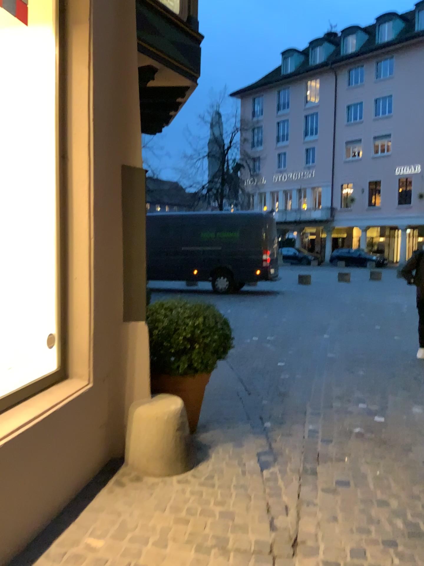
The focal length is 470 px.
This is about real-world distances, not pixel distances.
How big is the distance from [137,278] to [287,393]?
221cm

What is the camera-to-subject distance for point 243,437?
353 centimetres

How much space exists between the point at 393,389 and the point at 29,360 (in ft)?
11.5

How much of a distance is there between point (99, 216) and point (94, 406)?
1113 millimetres

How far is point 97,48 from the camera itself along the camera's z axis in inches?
104

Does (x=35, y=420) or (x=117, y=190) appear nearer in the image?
(x=35, y=420)

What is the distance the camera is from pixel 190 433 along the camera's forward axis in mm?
3105

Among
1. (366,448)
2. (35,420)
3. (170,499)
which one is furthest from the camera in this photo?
(366,448)

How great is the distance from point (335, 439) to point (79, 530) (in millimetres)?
1983

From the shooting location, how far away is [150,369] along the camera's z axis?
3434 mm

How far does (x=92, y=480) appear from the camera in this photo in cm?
275

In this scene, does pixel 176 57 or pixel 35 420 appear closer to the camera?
pixel 35 420

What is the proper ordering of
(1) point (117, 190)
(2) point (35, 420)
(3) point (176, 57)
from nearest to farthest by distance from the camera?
(2) point (35, 420) < (1) point (117, 190) < (3) point (176, 57)

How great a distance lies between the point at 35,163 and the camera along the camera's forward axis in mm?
2602

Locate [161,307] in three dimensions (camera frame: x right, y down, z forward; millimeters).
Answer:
(-370, 226, 3500)

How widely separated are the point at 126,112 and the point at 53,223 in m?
0.84

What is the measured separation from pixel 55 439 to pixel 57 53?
2.02 meters

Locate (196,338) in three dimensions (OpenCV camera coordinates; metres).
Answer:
(-0.10, 0.44, 3.39)

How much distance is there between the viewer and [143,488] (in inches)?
105

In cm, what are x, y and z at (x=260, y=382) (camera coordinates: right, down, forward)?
(51, 110, 489)

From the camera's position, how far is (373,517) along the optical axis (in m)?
2.44

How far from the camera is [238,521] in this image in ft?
7.87
